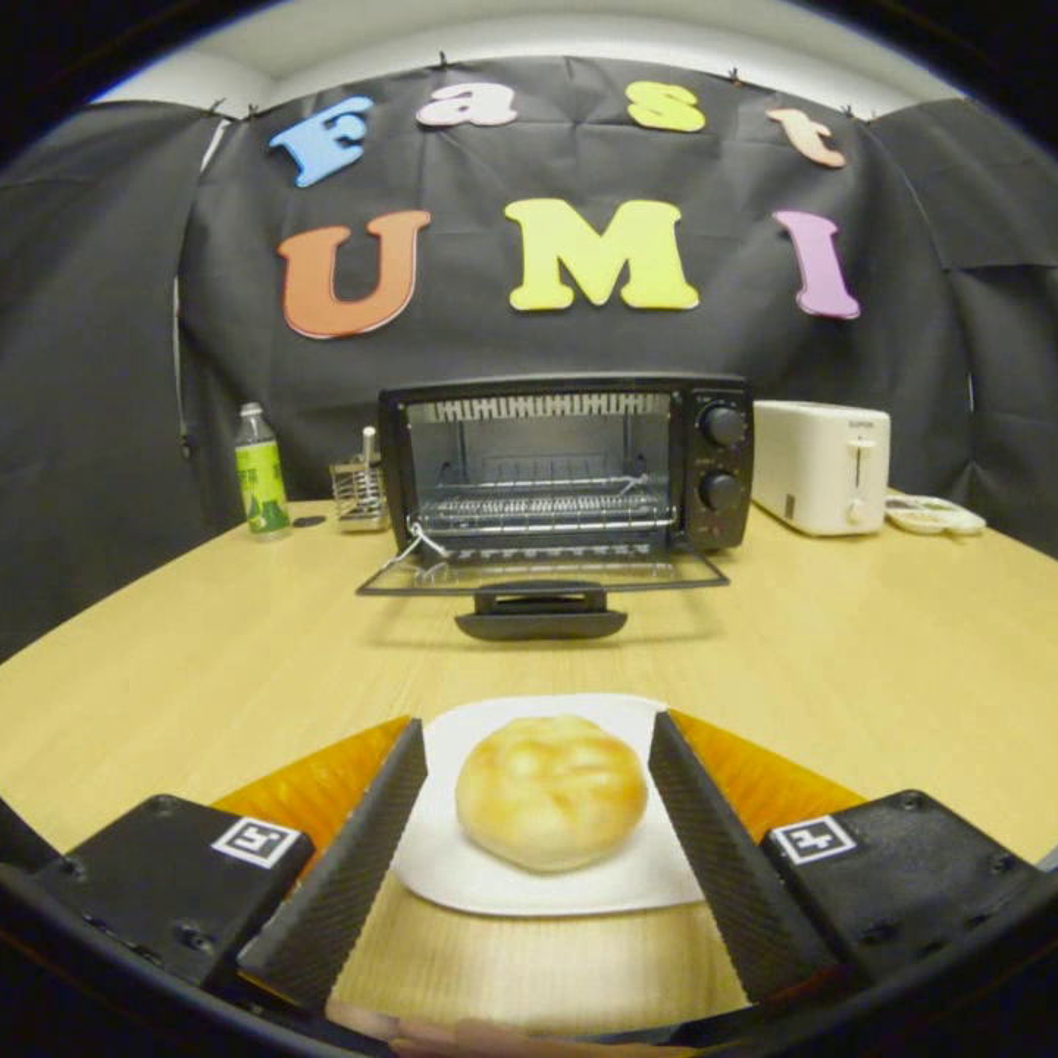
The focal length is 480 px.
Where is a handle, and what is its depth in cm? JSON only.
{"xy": [541, 612], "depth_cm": 30.7}
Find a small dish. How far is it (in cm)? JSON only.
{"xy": [933, 515], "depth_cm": 48.5}
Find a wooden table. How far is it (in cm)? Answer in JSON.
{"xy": [882, 661], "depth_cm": 25.2}
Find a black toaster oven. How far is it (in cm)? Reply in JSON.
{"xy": [566, 465], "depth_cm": 64.1}
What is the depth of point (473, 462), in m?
0.643
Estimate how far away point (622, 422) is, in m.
0.605
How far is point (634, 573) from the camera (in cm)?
42.3
